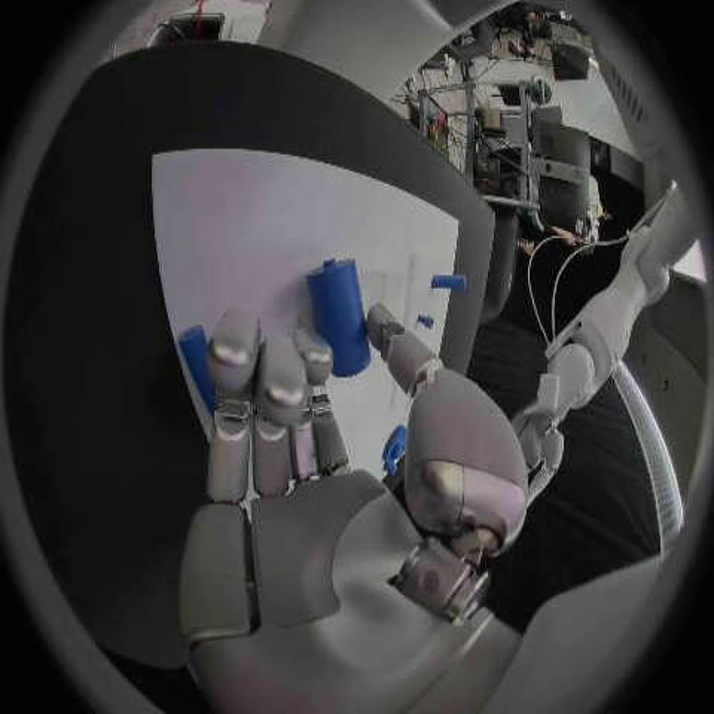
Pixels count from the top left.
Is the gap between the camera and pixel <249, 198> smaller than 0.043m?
No.
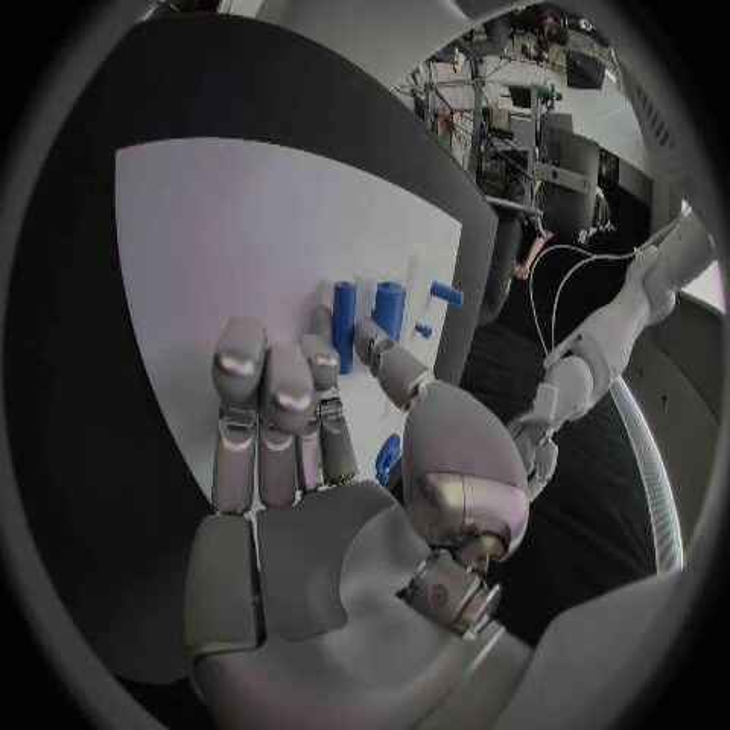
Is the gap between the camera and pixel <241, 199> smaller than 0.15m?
Yes.
